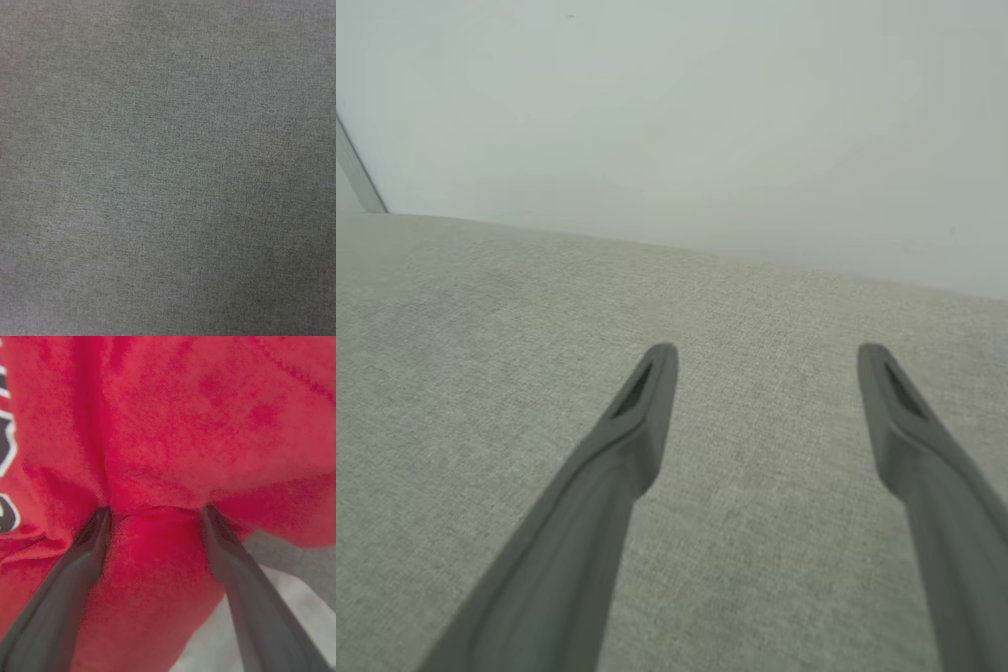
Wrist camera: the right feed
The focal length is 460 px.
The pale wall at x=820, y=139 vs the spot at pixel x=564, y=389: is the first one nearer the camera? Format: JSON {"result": false}
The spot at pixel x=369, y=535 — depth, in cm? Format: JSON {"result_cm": 18}
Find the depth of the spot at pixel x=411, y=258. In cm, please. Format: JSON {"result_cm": 41}
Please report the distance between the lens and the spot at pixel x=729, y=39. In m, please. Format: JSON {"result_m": 0.43}
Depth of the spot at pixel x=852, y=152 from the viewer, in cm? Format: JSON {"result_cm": 42}
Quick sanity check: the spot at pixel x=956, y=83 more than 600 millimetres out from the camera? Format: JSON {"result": false}
